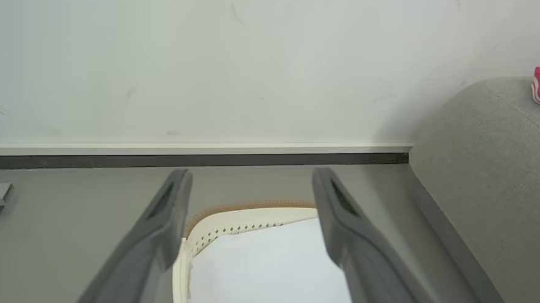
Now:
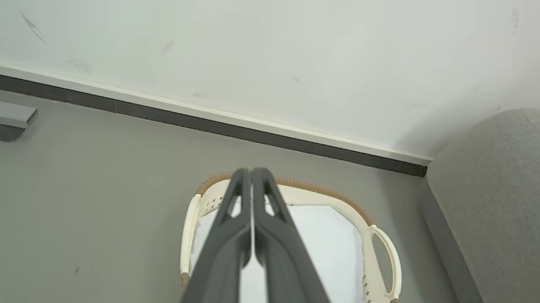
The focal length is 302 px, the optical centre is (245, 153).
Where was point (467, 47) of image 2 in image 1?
[417, 33]
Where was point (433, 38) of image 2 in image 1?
[382, 32]
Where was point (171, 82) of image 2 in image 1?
[140, 127]
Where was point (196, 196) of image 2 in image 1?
[182, 240]
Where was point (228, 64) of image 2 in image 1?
[192, 98]
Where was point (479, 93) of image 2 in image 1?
[440, 73]
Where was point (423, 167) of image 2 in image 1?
[405, 154]
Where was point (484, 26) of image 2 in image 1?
[428, 10]
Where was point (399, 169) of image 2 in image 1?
[383, 160]
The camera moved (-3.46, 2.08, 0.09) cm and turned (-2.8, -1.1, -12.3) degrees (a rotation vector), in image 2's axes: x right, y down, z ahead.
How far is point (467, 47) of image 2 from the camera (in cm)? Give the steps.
Same point in image 1: (417, 33)
Lens distortion: too large to triangulate
Depth by eye ≈ 59.4 cm
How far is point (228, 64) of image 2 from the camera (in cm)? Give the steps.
Same point in image 1: (192, 98)
Lens distortion: small
With the camera's turn undone = (192, 98) rotated by (2.8, 1.1, 12.3) degrees = (212, 73)
Disparity in x = 212 - 228 = -16 px
Pixels from centre = 212 - 245 = -33 px
Depth = (focal length * move right - pixels from centre * move ahead) / disparity = (302 * (-3.46) - (-33) * 0.09) / (-16) = (-1044.92 - (-2.97)) / (-16) = -1041.95 / (-16) = 65.1 cm
